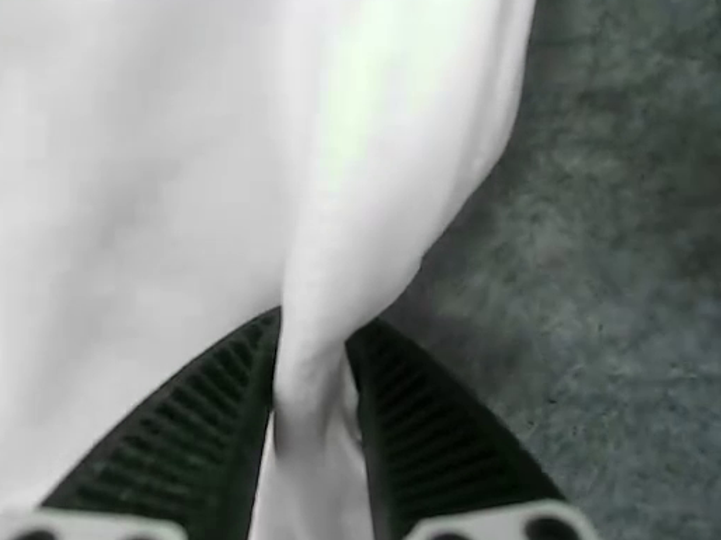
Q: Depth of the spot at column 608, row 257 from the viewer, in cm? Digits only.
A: 12.3
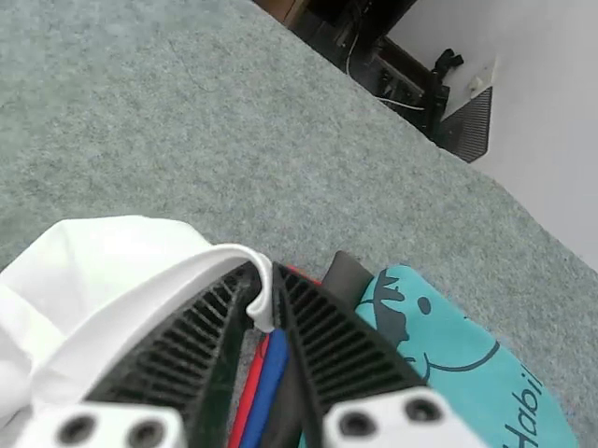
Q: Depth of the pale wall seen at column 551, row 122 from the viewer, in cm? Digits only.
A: 94.5
